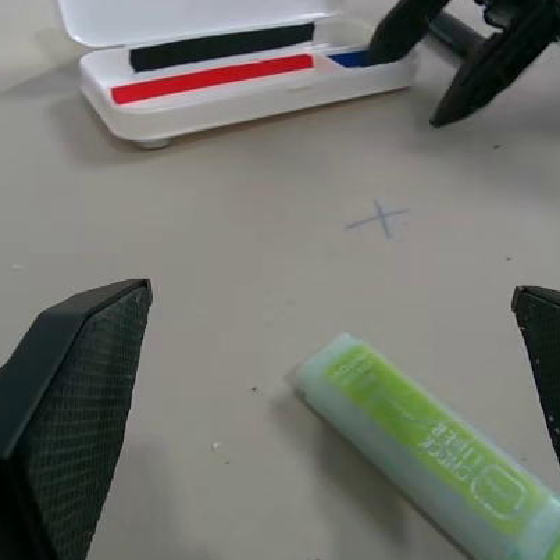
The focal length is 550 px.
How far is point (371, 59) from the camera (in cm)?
32.8
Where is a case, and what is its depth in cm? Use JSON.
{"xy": [217, 28], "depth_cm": 33.9}
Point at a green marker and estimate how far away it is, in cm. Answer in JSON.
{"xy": [528, 538], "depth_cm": 12.5}
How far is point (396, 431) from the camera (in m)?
0.14
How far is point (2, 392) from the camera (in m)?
0.06
